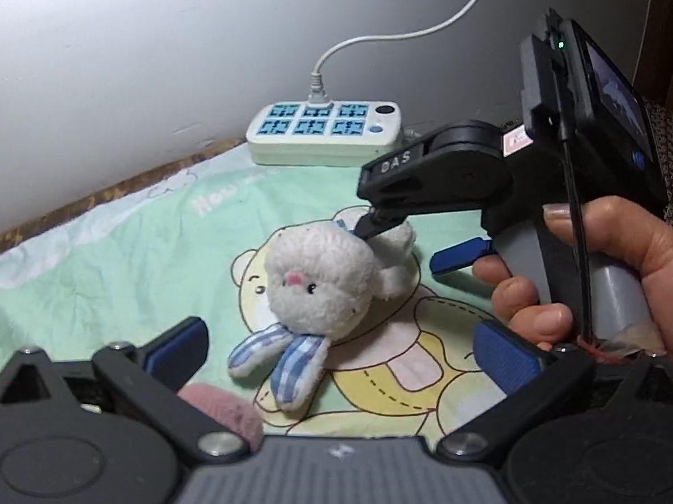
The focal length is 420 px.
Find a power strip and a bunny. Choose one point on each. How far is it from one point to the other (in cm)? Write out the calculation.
Power strip: pixel (326, 127), depth ≈ 44.5 cm
Bunny: pixel (326, 279), depth ≈ 24.8 cm
Offset across the image ≈ 13.6 cm
Depth offset = 44.5 - 24.8 = 19.7 cm
Distance = √(offset across the image² + depth offset²) = √(13.6² + 19.7²) = 23.9 cm
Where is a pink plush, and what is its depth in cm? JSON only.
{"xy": [221, 408], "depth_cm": 18.8}
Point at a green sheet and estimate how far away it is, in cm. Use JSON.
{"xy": [69, 290], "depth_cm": 32.2}
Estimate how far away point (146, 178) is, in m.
0.457
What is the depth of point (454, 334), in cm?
28.2
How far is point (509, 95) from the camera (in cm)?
74.0
